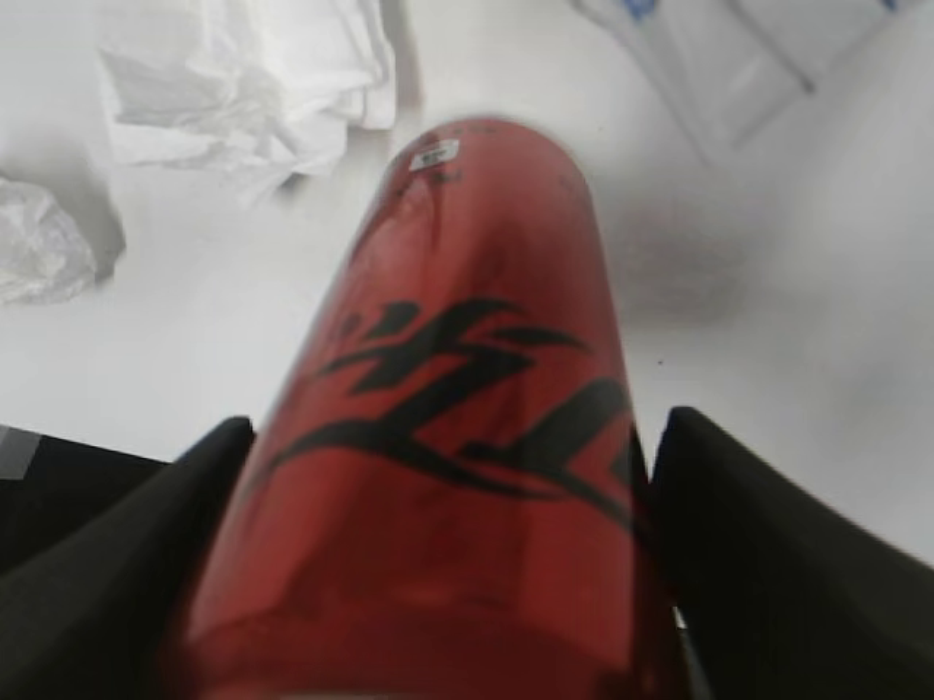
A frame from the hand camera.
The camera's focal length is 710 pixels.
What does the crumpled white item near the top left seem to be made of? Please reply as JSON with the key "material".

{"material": "thin paper or tissue"}

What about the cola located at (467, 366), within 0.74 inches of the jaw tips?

no

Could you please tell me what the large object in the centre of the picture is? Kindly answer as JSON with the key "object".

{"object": "red cylindrical container with black lettering"}

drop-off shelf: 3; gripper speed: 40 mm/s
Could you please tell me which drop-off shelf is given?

Shelf 3

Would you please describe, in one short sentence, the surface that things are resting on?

Things are resting on a plain white surface.

